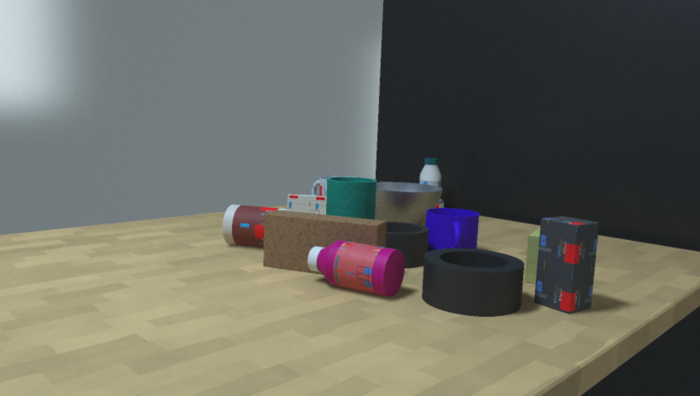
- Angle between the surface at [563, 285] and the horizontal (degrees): 90
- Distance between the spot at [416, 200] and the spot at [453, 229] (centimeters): 16.5
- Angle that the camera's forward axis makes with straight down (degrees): 82
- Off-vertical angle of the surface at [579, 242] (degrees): 0
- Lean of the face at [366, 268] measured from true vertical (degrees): 15
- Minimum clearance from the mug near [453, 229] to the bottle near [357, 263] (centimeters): 14.8
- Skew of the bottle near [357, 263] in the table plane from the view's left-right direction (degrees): 31
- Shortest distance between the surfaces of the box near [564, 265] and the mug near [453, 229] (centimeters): 15.8
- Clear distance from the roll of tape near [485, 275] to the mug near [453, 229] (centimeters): 9.5
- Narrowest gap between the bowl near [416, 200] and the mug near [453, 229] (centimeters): 8.7
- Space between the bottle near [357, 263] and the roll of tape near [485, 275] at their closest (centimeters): 2.4
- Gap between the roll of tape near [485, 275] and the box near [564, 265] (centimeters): 1.7
